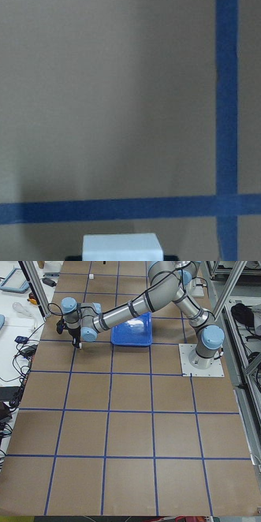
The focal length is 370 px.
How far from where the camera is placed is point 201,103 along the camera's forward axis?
0.17 meters

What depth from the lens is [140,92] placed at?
167 mm

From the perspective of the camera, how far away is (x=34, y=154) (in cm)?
16.3

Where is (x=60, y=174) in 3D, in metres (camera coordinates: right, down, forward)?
(-0.032, 0.020, 0.165)

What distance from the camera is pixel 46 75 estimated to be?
0.16 m

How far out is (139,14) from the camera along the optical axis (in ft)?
0.54

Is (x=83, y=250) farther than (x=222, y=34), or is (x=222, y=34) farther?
(x=222, y=34)

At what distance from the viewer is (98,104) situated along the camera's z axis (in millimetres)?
165

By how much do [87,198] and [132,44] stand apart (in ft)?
0.24

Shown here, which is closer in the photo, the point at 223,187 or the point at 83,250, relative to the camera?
the point at 83,250

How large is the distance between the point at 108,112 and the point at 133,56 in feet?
0.09

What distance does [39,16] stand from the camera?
0.16m

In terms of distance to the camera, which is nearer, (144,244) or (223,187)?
(144,244)

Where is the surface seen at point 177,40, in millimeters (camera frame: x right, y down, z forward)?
(20, -40, 168)

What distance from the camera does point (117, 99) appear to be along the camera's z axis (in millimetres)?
166

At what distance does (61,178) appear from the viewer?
0.17 meters

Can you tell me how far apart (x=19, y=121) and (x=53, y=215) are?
1.82 inches

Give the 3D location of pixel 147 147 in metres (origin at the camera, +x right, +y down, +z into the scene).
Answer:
(0.008, 0.008, 0.169)

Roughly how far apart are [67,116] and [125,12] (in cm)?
5.3

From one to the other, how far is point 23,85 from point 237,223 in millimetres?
118

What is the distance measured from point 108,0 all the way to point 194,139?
7.3 cm
